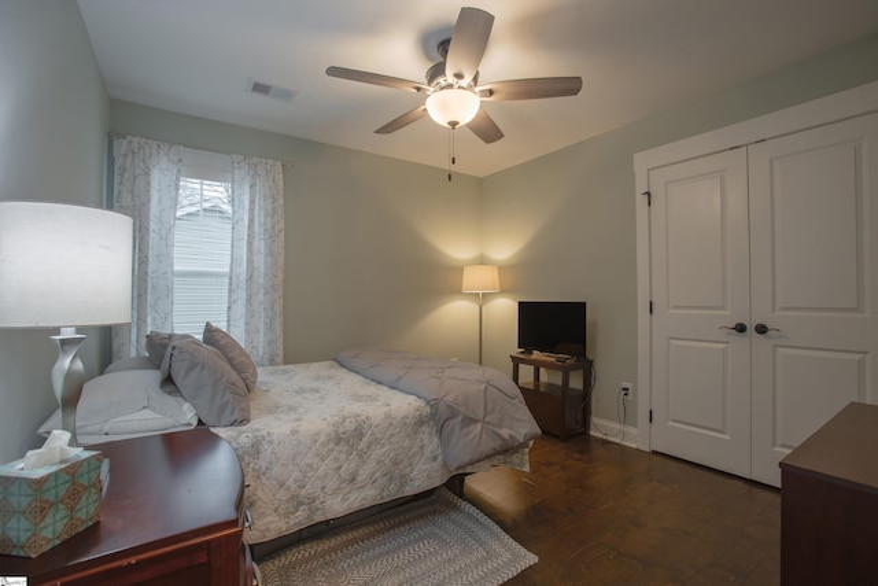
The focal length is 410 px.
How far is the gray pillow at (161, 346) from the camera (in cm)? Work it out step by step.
Edge pixels: (155, 367), (193, 336)
True size ≈ 24.9 cm
Size in pixels = √((193 - 155)² + (367 - 336)²) = 49 px
Distance = focal length · true size / size in pixels = 410 · 24.9 / 49 = 208.3 cm
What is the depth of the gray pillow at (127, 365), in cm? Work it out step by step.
Edge pixels: (103, 371), (159, 367)
True size ≈ 29.4 cm
Size in pixels = √((159 - 103)² + (371 - 367)²) = 56 px
Distance = focal length · true size / size in pixels = 410 · 29.4 / 56 = 215.2 cm
